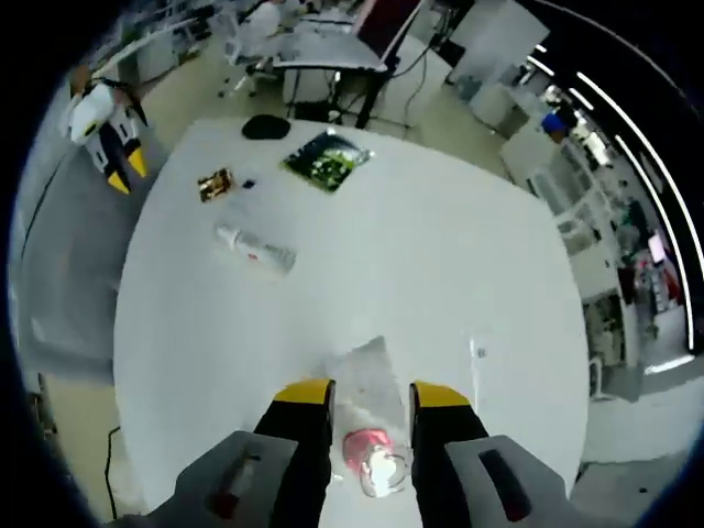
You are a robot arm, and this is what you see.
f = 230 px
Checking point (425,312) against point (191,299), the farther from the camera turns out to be point (425,312).
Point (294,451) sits 5.0 centimeters from the camera.
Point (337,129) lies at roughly 43.3 centimeters from the camera.
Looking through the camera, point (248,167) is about 33.4 centimeters away.
